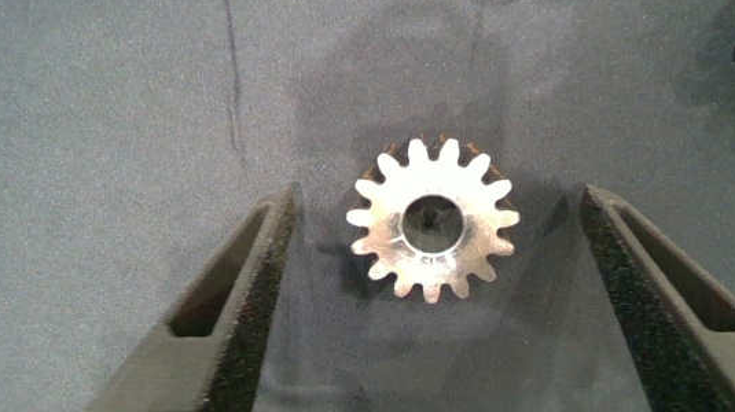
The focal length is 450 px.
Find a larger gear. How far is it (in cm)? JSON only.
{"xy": [443, 183], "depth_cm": 10.4}
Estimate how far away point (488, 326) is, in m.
0.141
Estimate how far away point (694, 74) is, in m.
0.118
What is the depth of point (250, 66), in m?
0.122
